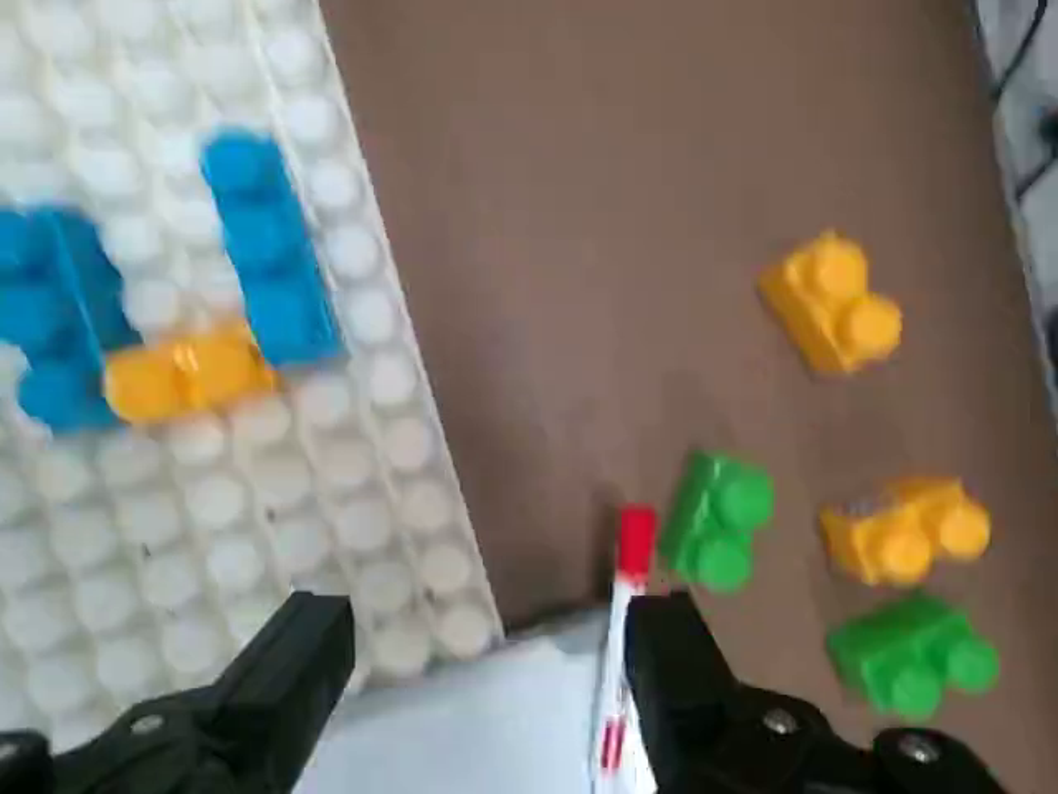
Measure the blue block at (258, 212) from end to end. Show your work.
Actual size ~ 9.5 cm
Edge pixels: (233, 130), (305, 362)
Apparent size = sqrt((305 - 233)**2 + (362 - 130)**2) = 243 px
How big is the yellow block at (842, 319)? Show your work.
Actual size ~ 6.5 cm
Edge pixels: (798, 250), (869, 361)
Apparent size = sqrt((869 - 798)**2 + (361 - 250)**2) = 132 px
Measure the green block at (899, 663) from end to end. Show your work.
Actual size ~ 6.7 cm
Edge pixels: (852, 685), (974, 630)
Apparent size = sqrt((974 - 852)**2 + (685 - 630)**2) = 134 px
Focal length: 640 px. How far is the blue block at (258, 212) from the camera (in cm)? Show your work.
Distance = focal length * actual size / apparent size = 640 * 9.5 / 243 = 25.0 cm
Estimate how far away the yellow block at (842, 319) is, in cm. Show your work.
Distance = focal length * actual size / apparent size = 640 * 6.5 / 132 = 31.5 cm
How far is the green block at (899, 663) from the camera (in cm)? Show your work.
Distance = focal length * actual size / apparent size = 640 * 6.7 / 134 = 32.0 cm
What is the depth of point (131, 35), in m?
0.288
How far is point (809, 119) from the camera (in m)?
0.351
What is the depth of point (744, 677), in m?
0.363
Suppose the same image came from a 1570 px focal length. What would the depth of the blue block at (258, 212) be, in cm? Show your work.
Distance = focal length * actual size / apparent size = 1570 * 9.5 / 243 = 61.4 cm
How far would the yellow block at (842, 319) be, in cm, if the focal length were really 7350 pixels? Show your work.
Distance = focal length * actual size / apparent size = 7350 * 6.5 / 132 = 361.9 cm
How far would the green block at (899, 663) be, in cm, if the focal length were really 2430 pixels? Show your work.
Distance = focal length * actual size / apparent size = 2430 * 6.7 / 134 = 121.5 cm
